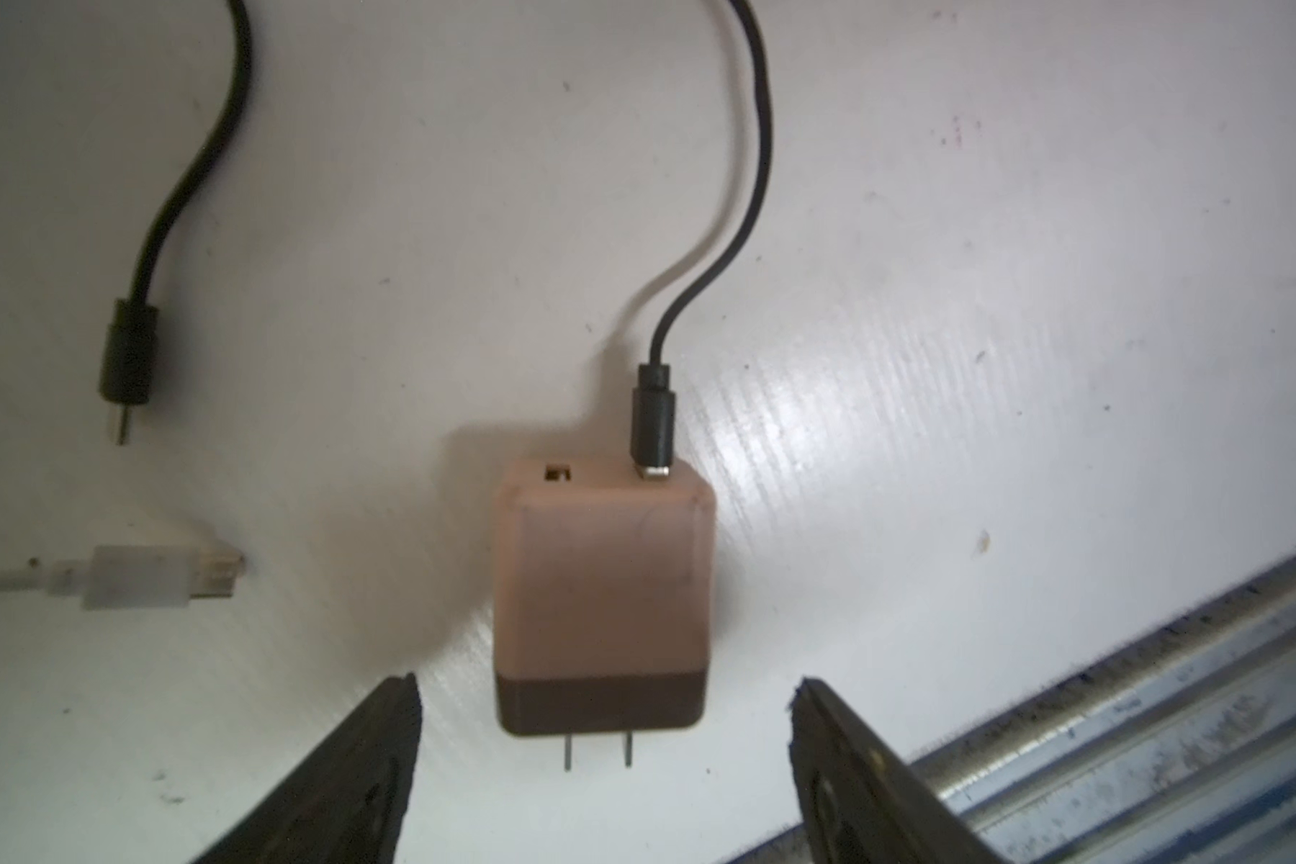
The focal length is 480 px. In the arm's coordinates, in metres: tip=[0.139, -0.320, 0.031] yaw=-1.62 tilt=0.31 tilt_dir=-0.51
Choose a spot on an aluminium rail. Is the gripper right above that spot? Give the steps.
Aluminium rail: at (1148, 747)
Where the gripper would land: (604, 702)
Gap right in the picture ≈ 0.157 m
Gap up in the picture ≈ -0.041 m
Picture right, in the arm's axes = (cos(yaw), sin(yaw)) = (cos(-1.62), sin(-1.62)) = (-0.049, -0.999)
Picture up, in the arm's axes = (-sin(yaw), cos(yaw)) = (0.999, -0.049)
Move = gap right · picture right + gap up · picture up = 0.157 · (-0.049, -0.999) + (-0.041) · (0.999, -0.049) = (-0.049, -0.155) m
Goal = tip + move = (0.139, -0.320) + (-0.049, -0.155) = (0.090, -0.475) m
Distance to move = √((-0.049)² + (-0.155)²) = 0.163 m
Lined up (within 0.02 m)? 0.163 ≥ 0.02, so no
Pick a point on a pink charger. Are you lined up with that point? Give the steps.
Pink charger: at (601, 592)
Where the gripper would land: (604, 702)
Gap right in the picture ≈ -0.001 m
Gap up in the picture ≈ 0.024 m
Picture right, in the arm's axes = (cos(yaw), sin(yaw)) = (cos(-1.62), sin(-1.62)) = (-0.049, -0.999)
Picture up, in the arm's axes = (-sin(yaw), cos(yaw)) = (0.999, -0.049)
Move = gap right · picture right + gap up · picture up = -0.001 · (-0.049, -0.999) + 0.024 · (0.999, -0.049) = (0.024, 0.000) m
Goal = tip + move = (0.139, -0.320) + (0.024, 0.000) = (0.163, -0.320) m
Distance to move = √(0.024² + 0.000²) = 0.024 m
Lined up (within 0.02 m)? 0.024 ≥ 0.02, so no
